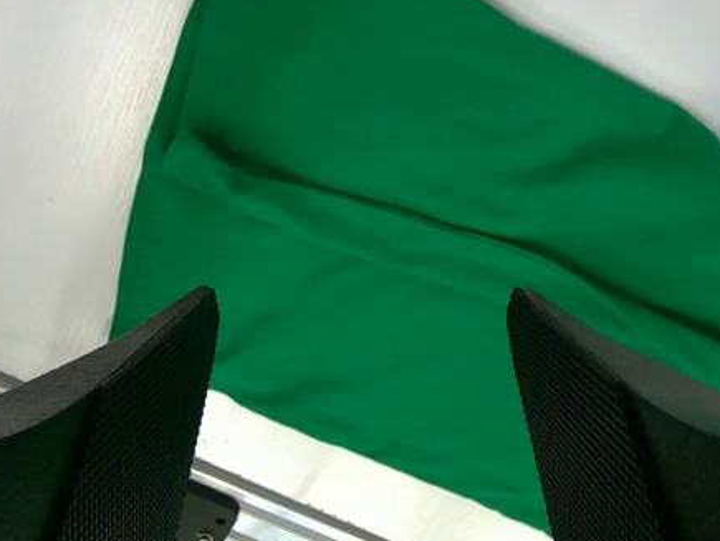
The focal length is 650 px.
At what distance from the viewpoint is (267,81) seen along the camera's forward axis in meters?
0.323

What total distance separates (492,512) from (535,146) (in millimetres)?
266

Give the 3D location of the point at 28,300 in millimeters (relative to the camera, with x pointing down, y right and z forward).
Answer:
(18, -202, 402)

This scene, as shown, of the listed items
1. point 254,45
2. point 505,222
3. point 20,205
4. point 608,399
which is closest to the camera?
point 608,399

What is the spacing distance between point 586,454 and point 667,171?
26.5 cm

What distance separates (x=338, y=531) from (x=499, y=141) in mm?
306

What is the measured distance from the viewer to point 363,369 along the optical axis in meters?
0.404

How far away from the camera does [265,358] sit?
0.405 m

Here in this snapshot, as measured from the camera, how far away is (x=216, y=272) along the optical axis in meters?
0.379

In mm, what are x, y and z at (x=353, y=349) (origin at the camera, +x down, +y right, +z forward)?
(47, -4, 398)

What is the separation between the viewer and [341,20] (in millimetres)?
307

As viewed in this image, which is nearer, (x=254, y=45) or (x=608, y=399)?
(x=608, y=399)

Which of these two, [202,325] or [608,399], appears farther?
[202,325]

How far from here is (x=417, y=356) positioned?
39.7cm

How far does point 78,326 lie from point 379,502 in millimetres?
232

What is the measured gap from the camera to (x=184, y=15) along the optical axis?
1.036 ft

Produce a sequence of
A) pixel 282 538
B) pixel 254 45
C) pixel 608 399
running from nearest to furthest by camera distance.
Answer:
pixel 608 399, pixel 254 45, pixel 282 538

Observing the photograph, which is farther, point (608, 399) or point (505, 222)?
point (505, 222)

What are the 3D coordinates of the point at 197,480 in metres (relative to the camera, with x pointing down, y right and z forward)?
(0.145, -0.113, 0.464)

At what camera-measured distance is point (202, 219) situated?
1.191 ft

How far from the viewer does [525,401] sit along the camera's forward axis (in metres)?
0.139

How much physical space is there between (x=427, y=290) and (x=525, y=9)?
0.525 feet

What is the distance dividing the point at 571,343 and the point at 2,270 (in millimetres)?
379
